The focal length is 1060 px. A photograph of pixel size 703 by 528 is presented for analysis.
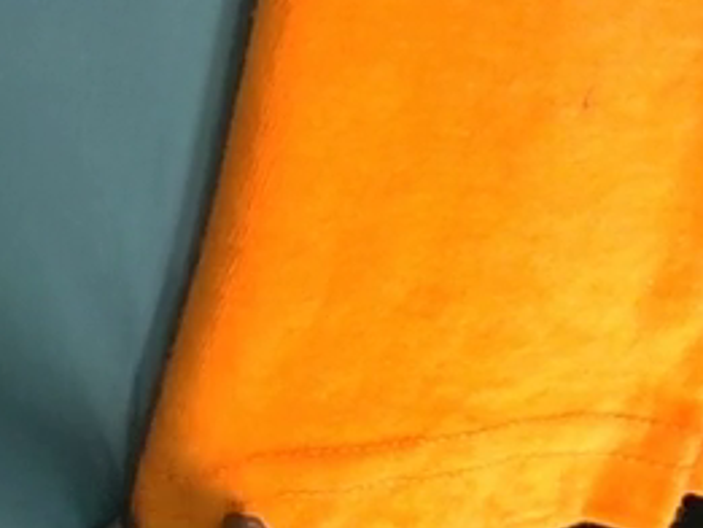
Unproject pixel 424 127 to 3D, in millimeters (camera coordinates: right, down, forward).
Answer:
(8, -16, 129)

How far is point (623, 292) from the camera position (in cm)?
16.5

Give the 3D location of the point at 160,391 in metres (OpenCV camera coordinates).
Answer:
(-0.024, 0.016, 0.131)

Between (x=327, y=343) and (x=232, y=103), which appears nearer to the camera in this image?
(x=232, y=103)

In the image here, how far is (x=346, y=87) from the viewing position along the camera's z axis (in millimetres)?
120

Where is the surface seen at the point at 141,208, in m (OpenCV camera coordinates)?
(-0.023, -0.006, 0.114)

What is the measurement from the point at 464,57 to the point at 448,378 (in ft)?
0.156

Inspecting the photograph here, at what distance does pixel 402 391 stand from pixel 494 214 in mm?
27

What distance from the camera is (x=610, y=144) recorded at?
14.8 centimetres

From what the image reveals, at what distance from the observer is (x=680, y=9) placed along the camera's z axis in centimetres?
14.2

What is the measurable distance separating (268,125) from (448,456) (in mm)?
69

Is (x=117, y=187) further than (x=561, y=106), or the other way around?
(x=561, y=106)

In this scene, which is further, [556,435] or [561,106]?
[556,435]

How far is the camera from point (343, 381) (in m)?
0.142

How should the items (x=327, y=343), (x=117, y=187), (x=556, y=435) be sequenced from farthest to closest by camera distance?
(x=556, y=435), (x=327, y=343), (x=117, y=187)

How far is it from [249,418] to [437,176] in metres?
0.038

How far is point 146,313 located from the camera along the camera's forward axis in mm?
122

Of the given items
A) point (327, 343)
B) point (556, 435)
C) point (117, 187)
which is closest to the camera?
point (117, 187)

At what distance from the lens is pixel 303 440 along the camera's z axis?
14.3cm

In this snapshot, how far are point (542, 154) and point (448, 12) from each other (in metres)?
0.027

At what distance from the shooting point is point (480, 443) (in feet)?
0.545

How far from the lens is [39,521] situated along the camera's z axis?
131 millimetres
